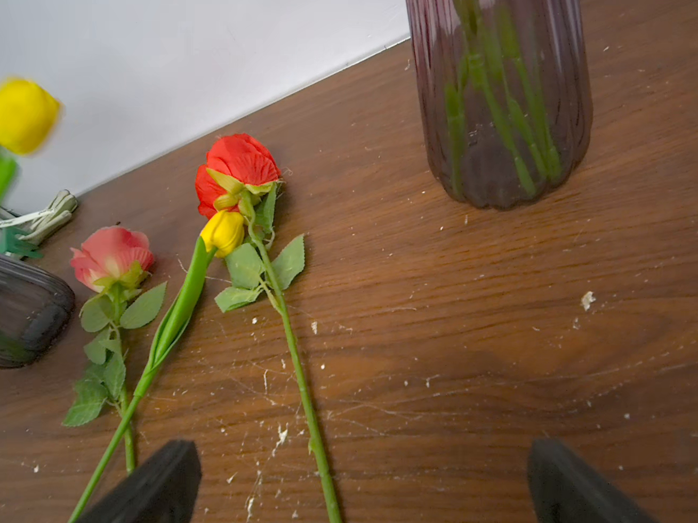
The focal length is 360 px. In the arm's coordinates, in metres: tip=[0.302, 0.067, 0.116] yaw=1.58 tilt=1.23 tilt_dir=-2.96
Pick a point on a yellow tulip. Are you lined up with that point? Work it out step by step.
Yellow tulip: at (222, 234)
Spot straight below the gripper: (444, 518)
Offset right in the image ~ -0.159 m
Offset up in the image ~ 0.208 m
Image right, in the arm's axes = (cos(yaw), sin(yaw)) = (cos(1.58), sin(1.58)) = (-0.009, 1.000)
Image up, in the arm's axes = (-sin(yaw), cos(yaw)) = (-1.000, -0.009)
Move = offset right * image right + offset up * image up = -0.159 * (-0.009, 1.000) + 0.208 * (-1.000, -0.009) = (-0.207, -0.161) m
New position = tip + move = (0.302, 0.067) + (-0.207, -0.161) = (0.095, -0.094) m
Length of the move = sqrt((-0.207)**2 + (-0.161)**2) = 0.262 m
Lined up (within 0.02 m)? 0.262 >= 0.02, so no
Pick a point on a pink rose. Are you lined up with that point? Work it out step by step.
Pink rose: at (115, 247)
Spot straight below the gripper: (444, 518)
Offset right in the image ~ -0.284 m
Offset up in the image ~ 0.224 m
Image right, in the arm's axes = (cos(yaw), sin(yaw)) = (cos(1.58), sin(1.58)) = (-0.009, 1.000)
Image up, in the arm's axes = (-sin(yaw), cos(yaw)) = (-1.000, -0.009)
Move = offset right * image right + offset up * image up = -0.284 * (-0.009, 1.000) + 0.224 * (-1.000, -0.009) = (-0.221, -0.286) m
New position = tip + move = (0.302, 0.067) + (-0.221, -0.286) = (0.081, -0.219) m
Length of the move = sqrt((-0.221)**2 + (-0.286)**2) = 0.361 m
Lined up (within 0.02 m)? 0.361 >= 0.02, so no
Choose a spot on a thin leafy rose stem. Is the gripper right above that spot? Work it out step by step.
Thin leafy rose stem: at (272, 287)
Spot straight below the gripper: (444, 518)
Offset right in the image ~ -0.107 m
Offset up in the image ~ 0.147 m
Image right, in the arm's axes = (cos(yaw), sin(yaw)) = (cos(1.58), sin(1.58)) = (-0.009, 1.000)
Image up, in the arm's axes = (-sin(yaw), cos(yaw)) = (-1.000, -0.009)
Move = offset right * image right + offset up * image up = -0.107 * (-0.009, 1.000) + 0.147 * (-1.000, -0.009) = (-0.146, -0.108) m
New position = tip + move = (0.302, 0.067) + (-0.146, -0.108) = (0.156, -0.041) m
Length of the move = sqrt((-0.146)**2 + (-0.108)**2) = 0.182 m
Lined up (within 0.02 m)? 0.182 >= 0.02, so no
